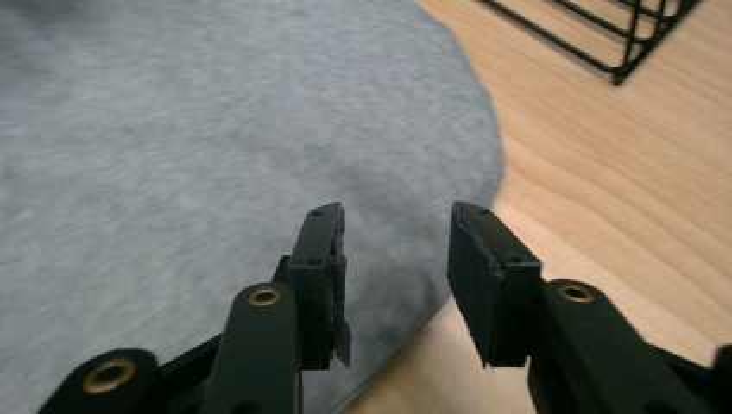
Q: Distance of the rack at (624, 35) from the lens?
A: Approximately 7.9 in.
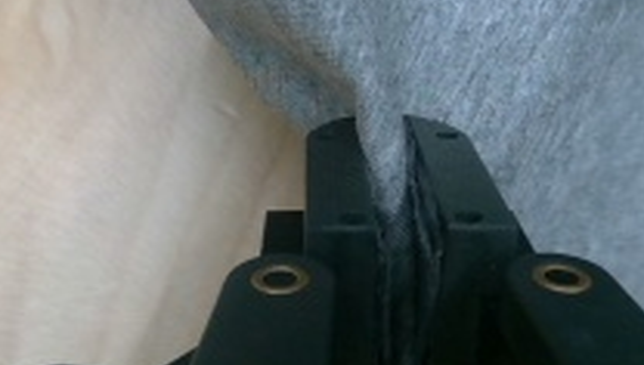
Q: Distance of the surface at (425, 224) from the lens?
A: Approximately 3.5 in.
